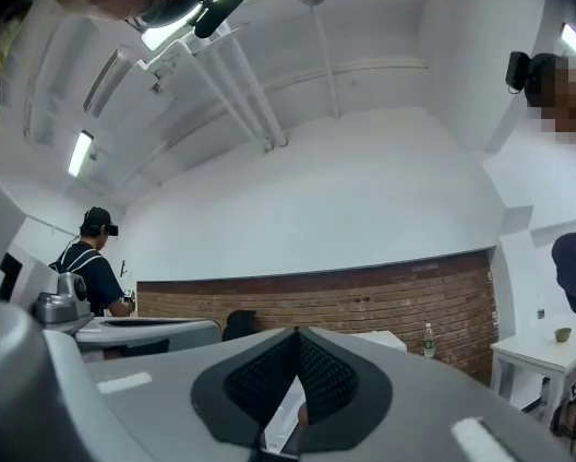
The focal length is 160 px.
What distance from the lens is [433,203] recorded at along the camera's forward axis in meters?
0.972

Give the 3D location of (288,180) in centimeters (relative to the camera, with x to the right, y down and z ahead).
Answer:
(0.3, -46.8, 151.4)

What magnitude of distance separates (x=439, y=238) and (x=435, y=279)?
30.0 cm

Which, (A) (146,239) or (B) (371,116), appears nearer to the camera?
(B) (371,116)

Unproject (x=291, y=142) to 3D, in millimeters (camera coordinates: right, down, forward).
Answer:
(33, -971, 1716)

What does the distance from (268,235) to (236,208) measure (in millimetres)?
518

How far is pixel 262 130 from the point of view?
5.217 ft

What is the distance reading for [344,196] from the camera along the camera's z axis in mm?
1255

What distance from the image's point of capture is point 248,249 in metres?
1.388

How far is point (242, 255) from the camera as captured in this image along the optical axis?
4.559 ft

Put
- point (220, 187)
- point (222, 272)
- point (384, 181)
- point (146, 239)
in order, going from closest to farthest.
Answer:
point (384, 181)
point (222, 272)
point (220, 187)
point (146, 239)

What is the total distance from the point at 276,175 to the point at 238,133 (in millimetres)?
896

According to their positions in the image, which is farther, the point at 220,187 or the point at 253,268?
the point at 220,187

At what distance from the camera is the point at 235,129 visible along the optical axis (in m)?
1.843

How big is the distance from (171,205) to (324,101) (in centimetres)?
240.0

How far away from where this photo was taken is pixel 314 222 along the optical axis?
1.260 m

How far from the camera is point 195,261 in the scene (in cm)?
157.9

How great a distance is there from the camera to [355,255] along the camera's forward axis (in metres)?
1.060

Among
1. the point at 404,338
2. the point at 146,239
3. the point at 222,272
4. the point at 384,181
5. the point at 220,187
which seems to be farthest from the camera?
the point at 146,239

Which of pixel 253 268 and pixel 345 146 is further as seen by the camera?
pixel 345 146

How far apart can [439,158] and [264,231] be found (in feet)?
5.492

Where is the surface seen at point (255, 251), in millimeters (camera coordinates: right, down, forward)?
(-269, 170, 1354)

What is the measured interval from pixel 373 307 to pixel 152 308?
107.58 inches
